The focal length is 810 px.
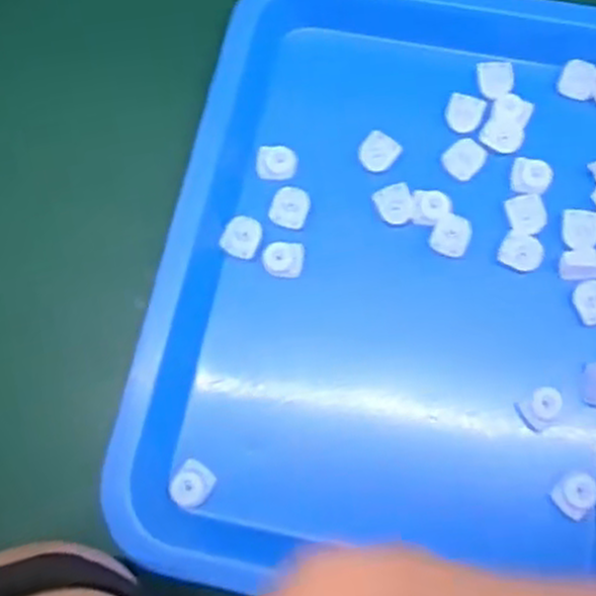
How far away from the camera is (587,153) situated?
37.3 cm

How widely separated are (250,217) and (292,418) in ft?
0.312

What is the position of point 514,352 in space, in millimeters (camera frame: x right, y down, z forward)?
(99, 25, 366)

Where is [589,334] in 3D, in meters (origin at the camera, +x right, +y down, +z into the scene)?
(0.131, 0.016, 0.356)

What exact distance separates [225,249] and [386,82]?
0.112 m

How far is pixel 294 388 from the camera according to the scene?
14.86 inches

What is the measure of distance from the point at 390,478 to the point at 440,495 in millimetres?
24

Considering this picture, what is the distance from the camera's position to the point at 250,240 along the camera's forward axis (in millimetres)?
383

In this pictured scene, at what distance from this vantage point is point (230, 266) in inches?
15.00

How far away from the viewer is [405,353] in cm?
37.7

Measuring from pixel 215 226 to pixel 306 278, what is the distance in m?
0.049

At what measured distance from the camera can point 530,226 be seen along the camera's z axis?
36.5 cm

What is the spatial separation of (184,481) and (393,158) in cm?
17.3

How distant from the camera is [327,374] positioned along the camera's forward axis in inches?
14.90

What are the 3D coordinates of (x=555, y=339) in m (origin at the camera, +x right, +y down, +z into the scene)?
(0.117, 0.019, 0.361)

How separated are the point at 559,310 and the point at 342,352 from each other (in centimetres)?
10.1

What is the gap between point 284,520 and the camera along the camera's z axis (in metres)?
0.366

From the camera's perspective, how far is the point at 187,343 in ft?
1.221
